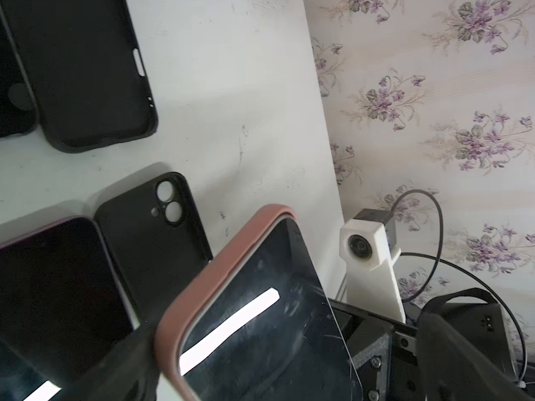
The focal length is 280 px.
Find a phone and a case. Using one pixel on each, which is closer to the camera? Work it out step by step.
Phone: at (253, 357), depth ≈ 11.2 cm
Case: at (65, 12), depth ≈ 18.0 cm
Depths: 11.2 < 18.0
Closer: phone
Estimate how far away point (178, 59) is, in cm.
26.3
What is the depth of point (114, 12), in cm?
20.8
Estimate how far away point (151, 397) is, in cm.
8.7
